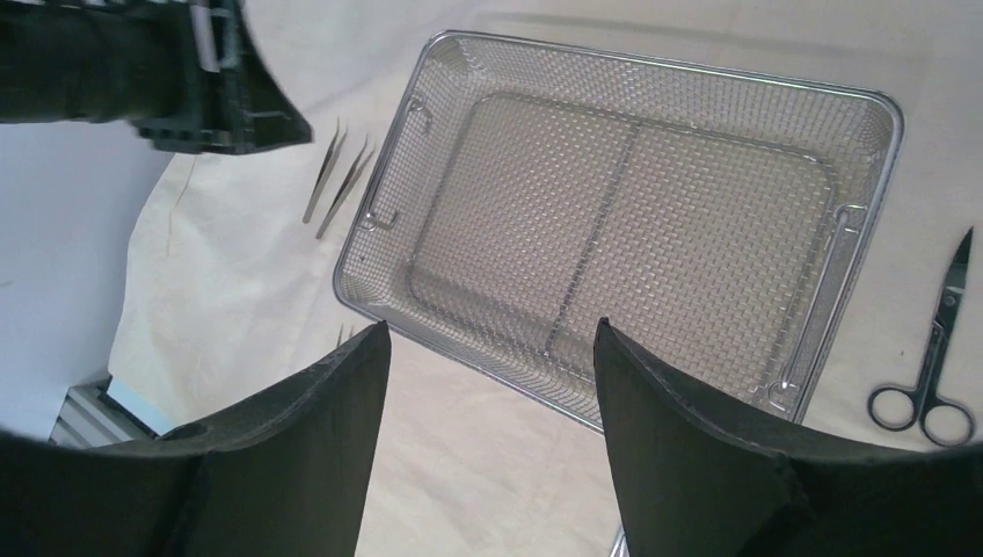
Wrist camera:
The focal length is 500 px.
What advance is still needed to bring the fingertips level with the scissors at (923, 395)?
55 mm.
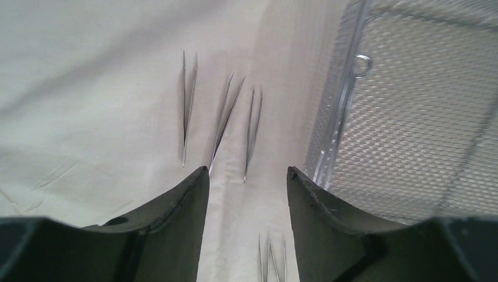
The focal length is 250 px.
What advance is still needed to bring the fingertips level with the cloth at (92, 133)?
95 mm.
